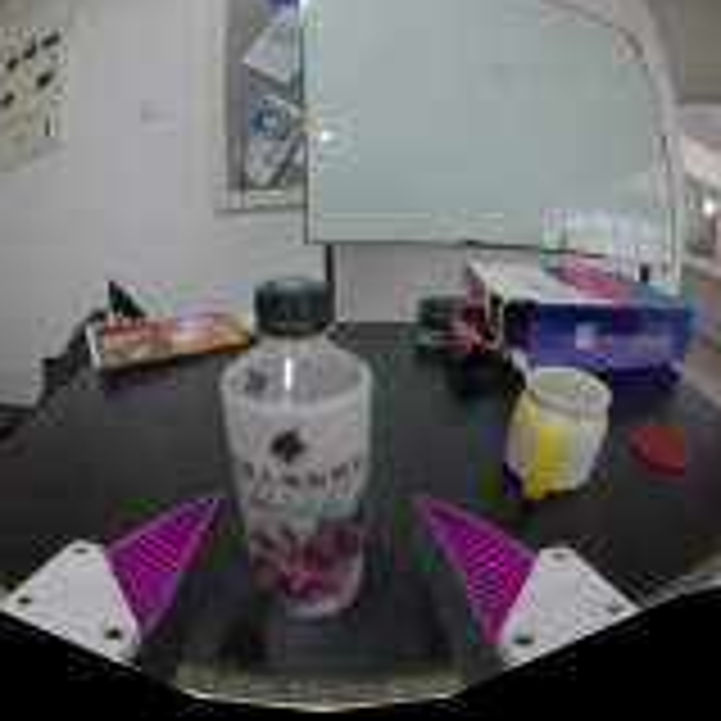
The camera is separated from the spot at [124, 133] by 112 cm.
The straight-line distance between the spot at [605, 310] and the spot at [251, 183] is 117 cm.
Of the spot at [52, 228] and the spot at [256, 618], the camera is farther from the spot at [52, 228].
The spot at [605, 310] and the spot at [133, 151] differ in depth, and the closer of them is the spot at [605, 310].
